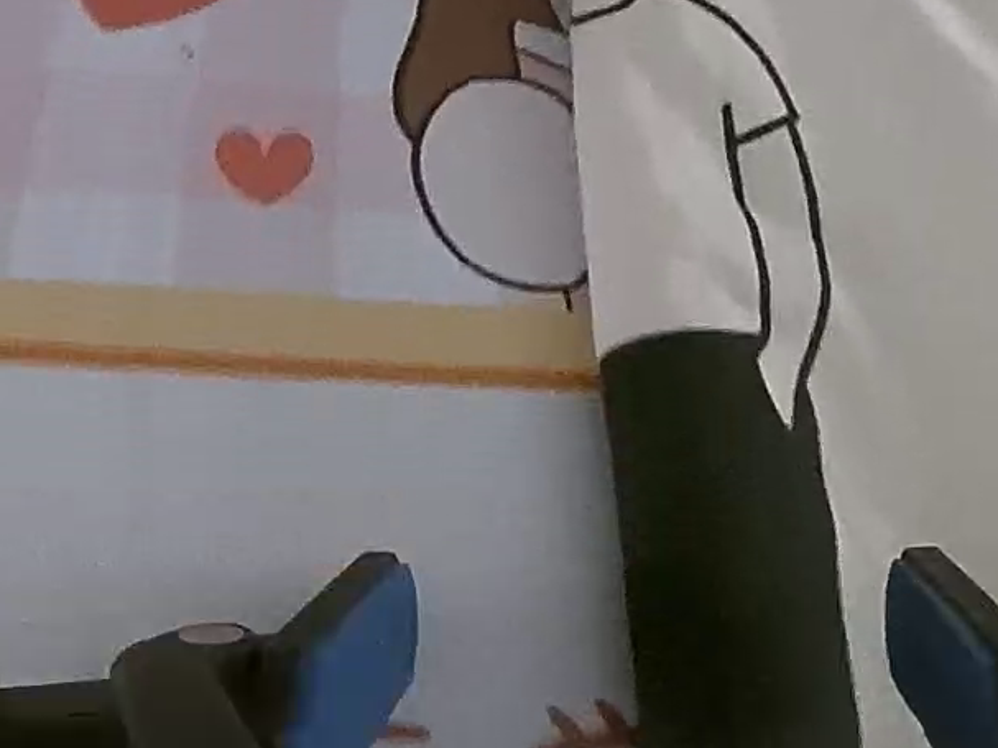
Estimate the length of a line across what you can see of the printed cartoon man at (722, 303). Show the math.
Physical size ≈ 3.9 cm
Opposite edges: (594, 314), (829, 294)
Size in pixels = √((829 − 594)² + (314 − 294)²) = 236 px
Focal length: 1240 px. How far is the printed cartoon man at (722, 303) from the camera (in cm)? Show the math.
Distance from the camera = focal length × physical size ÷ size in pixels = 1240 × 3.9 ÷ 236 = 20.5 cm
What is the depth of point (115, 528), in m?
0.15
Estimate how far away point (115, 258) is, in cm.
17.8
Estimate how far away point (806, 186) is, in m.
0.21
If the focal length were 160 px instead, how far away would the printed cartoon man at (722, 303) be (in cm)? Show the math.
Distance from the camera = focal length × physical size ÷ size in pixels = 160 × 3.9 ÷ 236 = 2.6 cm
